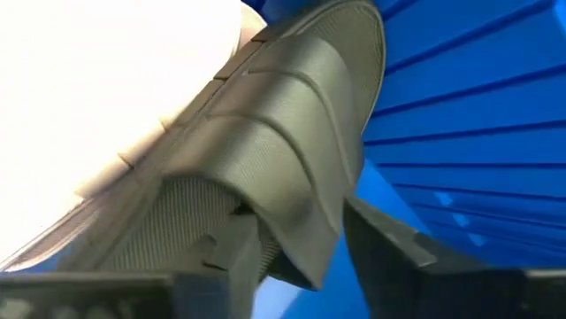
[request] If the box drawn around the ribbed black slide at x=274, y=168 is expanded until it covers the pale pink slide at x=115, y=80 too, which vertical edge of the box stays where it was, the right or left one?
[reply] right
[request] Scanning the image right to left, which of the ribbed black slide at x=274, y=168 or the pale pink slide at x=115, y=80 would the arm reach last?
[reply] the pale pink slide
